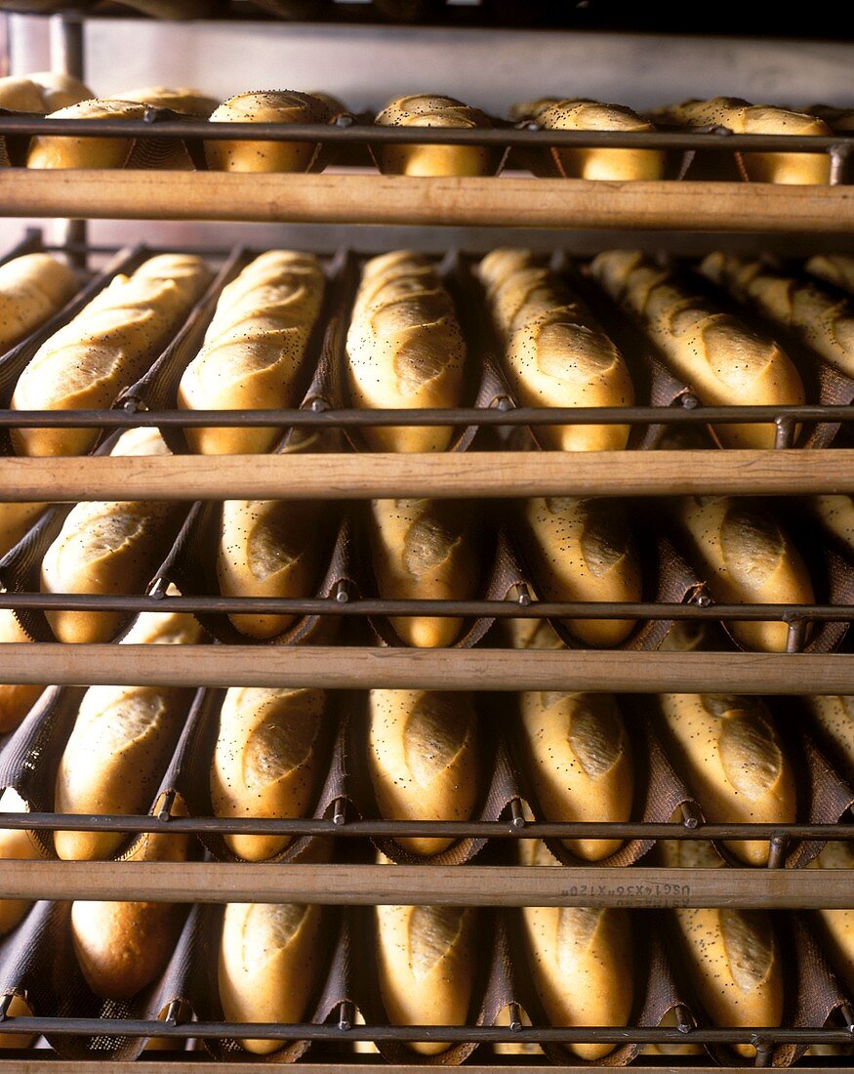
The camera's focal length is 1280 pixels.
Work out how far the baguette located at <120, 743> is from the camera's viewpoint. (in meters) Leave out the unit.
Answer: 0.803
